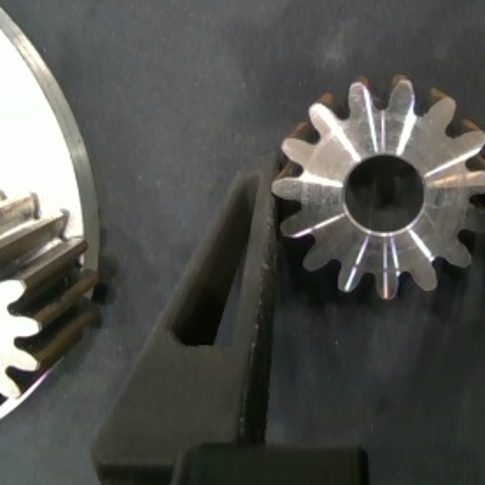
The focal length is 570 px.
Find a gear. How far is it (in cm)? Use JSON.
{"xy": [386, 184], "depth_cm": 11.8}
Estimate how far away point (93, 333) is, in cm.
14.7
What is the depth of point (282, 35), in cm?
12.4
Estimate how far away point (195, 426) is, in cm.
6.7
